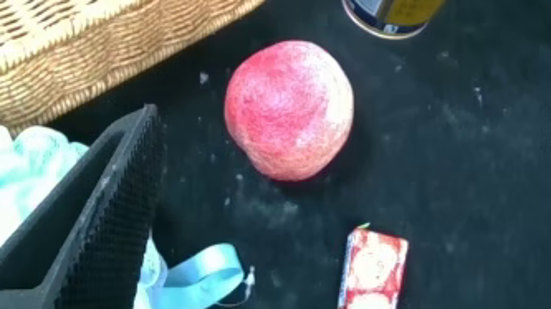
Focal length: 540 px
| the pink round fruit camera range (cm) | 25 |
